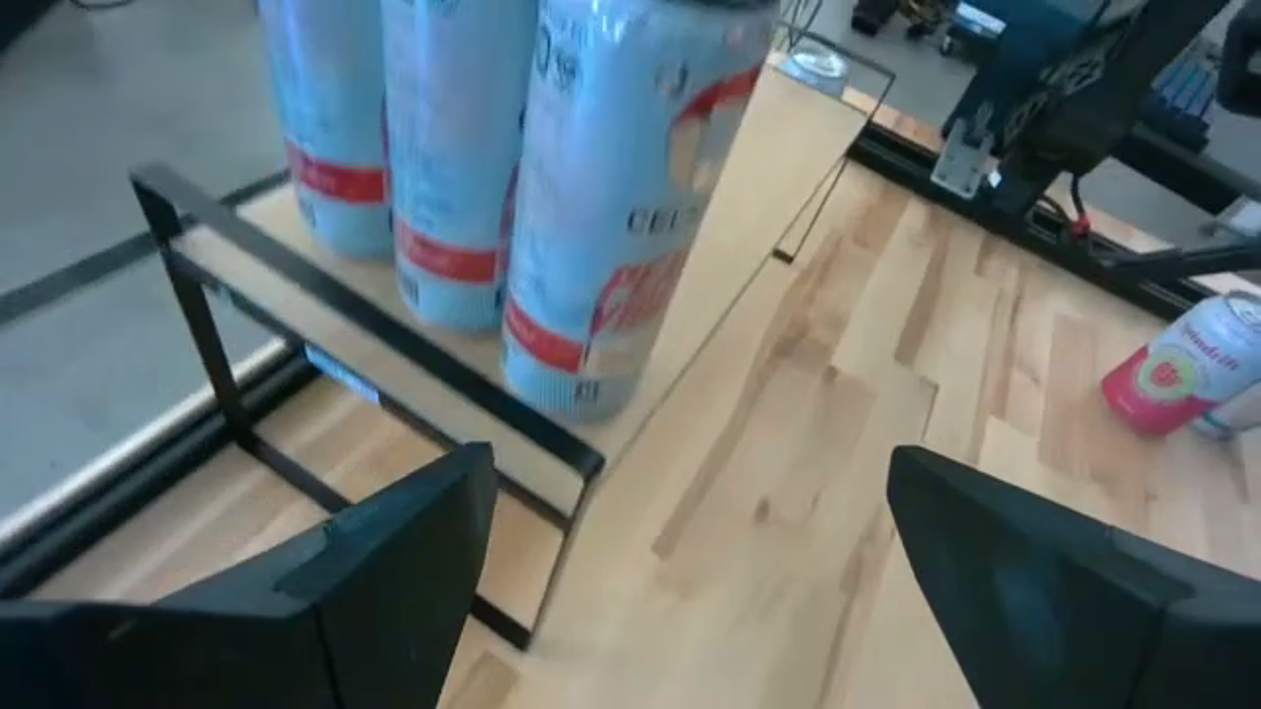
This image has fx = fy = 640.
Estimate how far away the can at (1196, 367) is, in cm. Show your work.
Actual span ≈ 6.9 cm
Endpoints: (1168, 327), (1221, 403)
Apparent span = √((1221 − 1168)² + (403 − 327)²) = 93 px
Depth = focal length × actual span ÷ apparent span = 640 × 6.9 ÷ 93 = 47.5 cm
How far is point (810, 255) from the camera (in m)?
0.60
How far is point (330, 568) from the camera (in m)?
0.06
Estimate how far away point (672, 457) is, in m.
0.42
